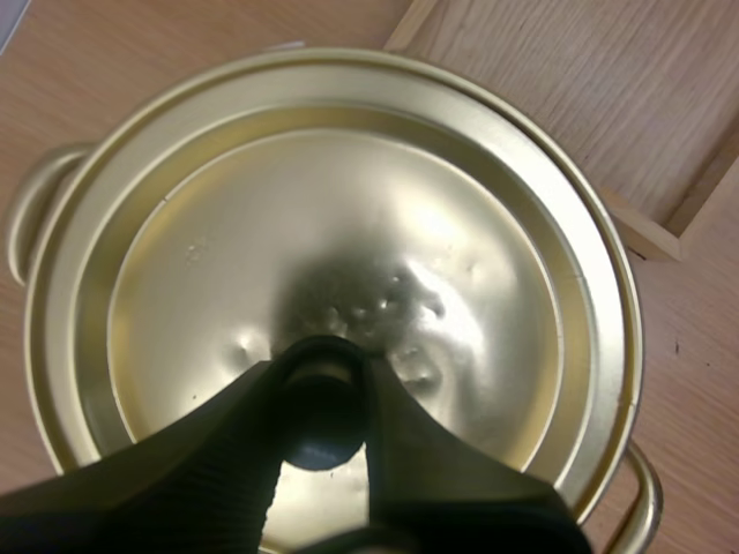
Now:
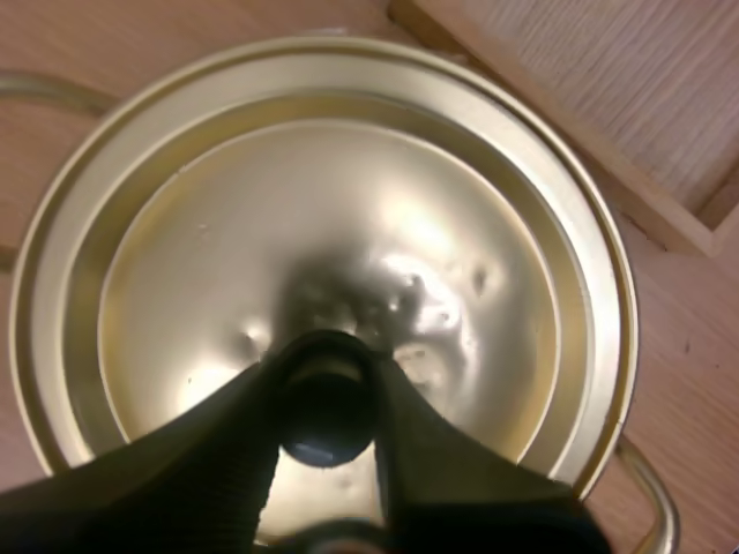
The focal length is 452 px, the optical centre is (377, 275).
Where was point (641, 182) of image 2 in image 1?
[608, 200]
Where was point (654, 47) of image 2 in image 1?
[607, 86]
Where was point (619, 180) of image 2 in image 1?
hidden
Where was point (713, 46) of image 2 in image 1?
[658, 82]
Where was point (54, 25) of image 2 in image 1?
[105, 107]
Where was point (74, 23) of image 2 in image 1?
[120, 104]
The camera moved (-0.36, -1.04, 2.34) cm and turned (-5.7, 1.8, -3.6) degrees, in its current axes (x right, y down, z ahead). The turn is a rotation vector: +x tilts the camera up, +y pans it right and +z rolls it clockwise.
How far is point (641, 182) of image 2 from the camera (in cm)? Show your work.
Same point in image 1: (608, 200)
Lens distortion: small
Without the rotation = (608, 200) rotated by (5.7, -1.8, 3.6) degrees = (600, 169)
Disparity in x = 600 − 641 = -41 px
Pixels from centre = 600 − 377 = 223 px
Depth = (focal length × move right − pixels from centre × move ahead) / disparity = (452 × (-0.36) − 223 × 2.34) / (-41) = (-162.72 − 521.82) / (-41) = -684.54 / (-41) = 16.7 cm
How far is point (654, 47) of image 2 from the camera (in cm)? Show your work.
Same point in image 1: (607, 86)
Lens distortion: small
Without the rotation = (607, 86) rotated by (5.7, -1.8, 3.6) degrees = (613, 50)
Disparity in x = 613 − 654 = -41 px
Pixels from centre = 613 − 377 = 236 px
Depth = (focal length × move right − pixels from centre × move ahead) / disparity = (452 × (-0.36) − 236 × 2.34) / (-41) = (-162.72 − 552.24) / (-41) = -714.96 / (-41) = 17.4 cm
